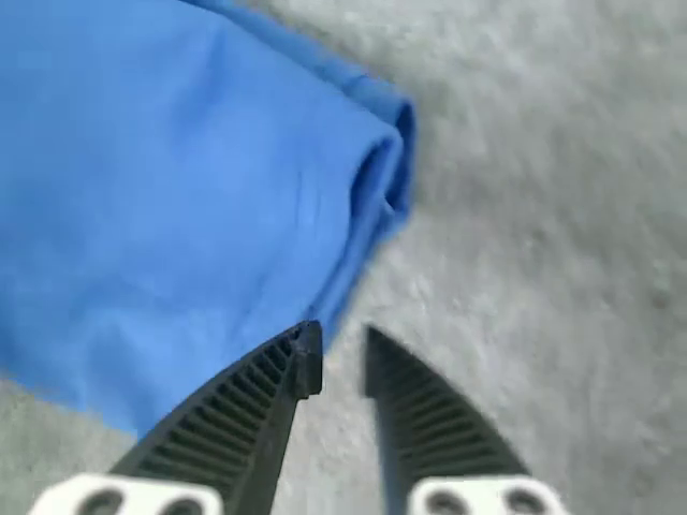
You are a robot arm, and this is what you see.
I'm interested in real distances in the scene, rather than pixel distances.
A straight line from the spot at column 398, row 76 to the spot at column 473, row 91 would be 3 centimeters long.
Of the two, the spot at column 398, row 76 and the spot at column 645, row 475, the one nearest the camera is the spot at column 398, row 76.
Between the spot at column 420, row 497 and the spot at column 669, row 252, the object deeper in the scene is the spot at column 669, row 252.
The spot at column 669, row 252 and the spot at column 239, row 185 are 16 centimeters apart.
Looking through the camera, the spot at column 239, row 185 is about 18 centimeters away.
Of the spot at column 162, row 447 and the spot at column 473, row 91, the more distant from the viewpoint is the spot at column 473, row 91.
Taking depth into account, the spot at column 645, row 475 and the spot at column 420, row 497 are 18 centimeters apart.
